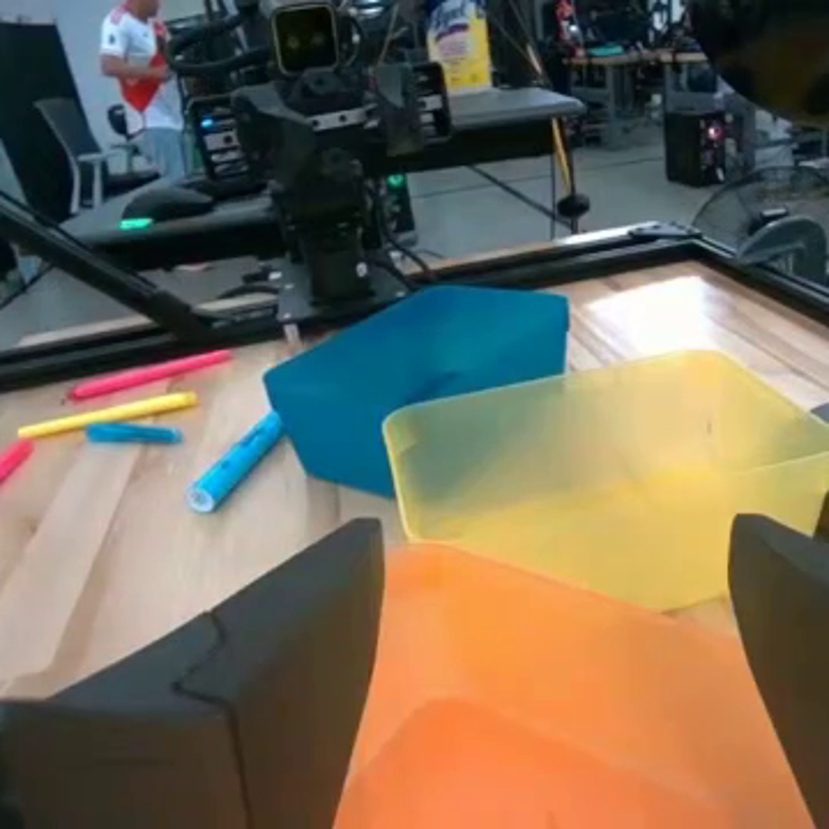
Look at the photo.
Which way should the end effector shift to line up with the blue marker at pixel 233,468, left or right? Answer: left
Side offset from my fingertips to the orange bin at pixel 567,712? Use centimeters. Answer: right: 1.8
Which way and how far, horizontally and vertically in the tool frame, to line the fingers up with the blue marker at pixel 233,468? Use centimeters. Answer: left: 17.3, then down: 13.8
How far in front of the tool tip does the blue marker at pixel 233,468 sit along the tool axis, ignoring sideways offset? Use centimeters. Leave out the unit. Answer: 33.3
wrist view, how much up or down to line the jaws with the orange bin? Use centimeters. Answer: down: 14.6
